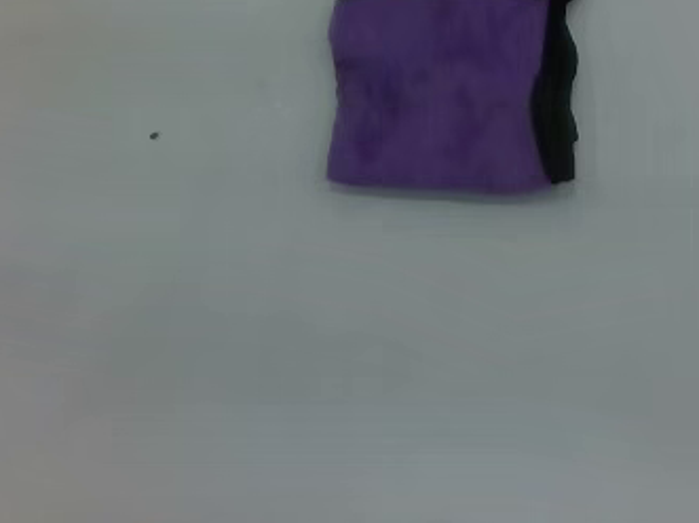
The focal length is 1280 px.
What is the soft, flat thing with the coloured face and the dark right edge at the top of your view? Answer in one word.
Cloth
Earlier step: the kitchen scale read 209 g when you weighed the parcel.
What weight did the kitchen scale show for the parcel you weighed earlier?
The kitchen scale showed 209 g for the parcel.
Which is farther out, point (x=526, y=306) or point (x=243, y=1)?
Point (x=243, y=1).
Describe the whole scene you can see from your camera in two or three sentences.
I'm looking at a plain, pale grey surface that is mostly empty. A soft-looking purple item with a black strip along its right side lies at the top and is cut off by the edge of the view. There is also a tiny dark speck on the surface towards the upper left.
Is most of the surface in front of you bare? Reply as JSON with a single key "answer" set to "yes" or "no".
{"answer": "yes"}
